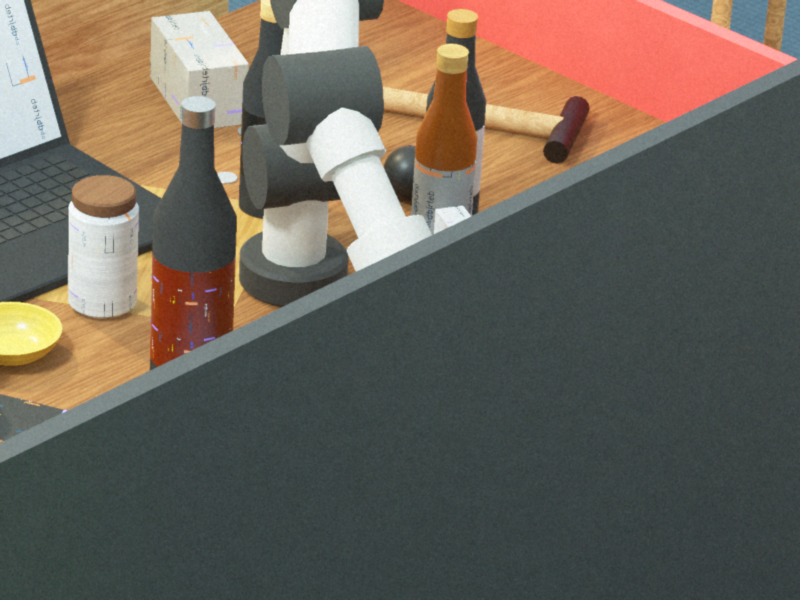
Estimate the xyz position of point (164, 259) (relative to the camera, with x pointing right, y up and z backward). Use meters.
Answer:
(-0.212, 0.036, -3.195)

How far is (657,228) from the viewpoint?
121.35 inches

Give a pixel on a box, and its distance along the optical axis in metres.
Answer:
[197, 64], 3.720 metres

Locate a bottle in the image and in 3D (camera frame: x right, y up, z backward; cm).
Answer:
(192, 246), at (-18.6, 4.8, -317.6)

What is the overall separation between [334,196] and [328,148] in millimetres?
289

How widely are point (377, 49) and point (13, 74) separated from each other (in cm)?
48.0

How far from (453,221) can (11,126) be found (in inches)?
20.01

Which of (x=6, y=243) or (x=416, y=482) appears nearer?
(x=416, y=482)

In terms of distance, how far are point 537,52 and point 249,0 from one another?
198.9 cm

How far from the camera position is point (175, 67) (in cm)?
375.2

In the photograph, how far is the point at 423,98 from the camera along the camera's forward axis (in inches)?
149.12

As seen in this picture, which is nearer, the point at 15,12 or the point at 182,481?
the point at 182,481

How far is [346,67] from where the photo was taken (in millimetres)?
3132

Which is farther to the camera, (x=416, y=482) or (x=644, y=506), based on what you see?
(x=644, y=506)

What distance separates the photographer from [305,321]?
2.75 meters

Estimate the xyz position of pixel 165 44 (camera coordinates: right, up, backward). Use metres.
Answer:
(-0.250, 0.272, -3.775)

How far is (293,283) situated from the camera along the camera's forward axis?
3422 millimetres

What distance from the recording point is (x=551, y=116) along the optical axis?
376.5cm

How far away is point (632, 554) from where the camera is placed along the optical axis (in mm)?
3268
